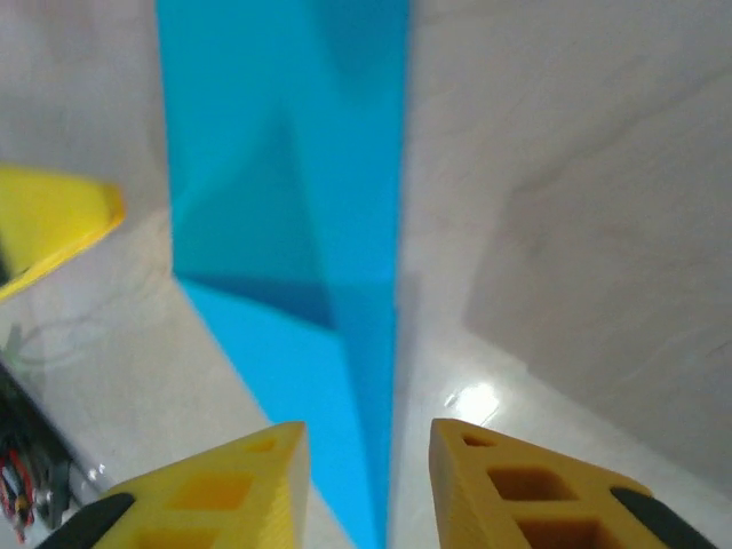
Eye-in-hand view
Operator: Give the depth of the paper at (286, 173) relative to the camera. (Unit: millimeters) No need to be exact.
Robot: 146 millimetres.
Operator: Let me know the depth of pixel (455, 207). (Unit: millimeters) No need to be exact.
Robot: 113 millimetres.
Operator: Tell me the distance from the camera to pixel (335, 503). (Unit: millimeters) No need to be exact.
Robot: 154 millimetres.
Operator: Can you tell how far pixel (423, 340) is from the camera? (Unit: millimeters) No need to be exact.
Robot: 124 millimetres.
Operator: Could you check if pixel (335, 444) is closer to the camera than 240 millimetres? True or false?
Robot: True.
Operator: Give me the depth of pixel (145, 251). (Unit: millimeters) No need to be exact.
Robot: 204 millimetres.
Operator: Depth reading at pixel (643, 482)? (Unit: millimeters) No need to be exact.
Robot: 97 millimetres.
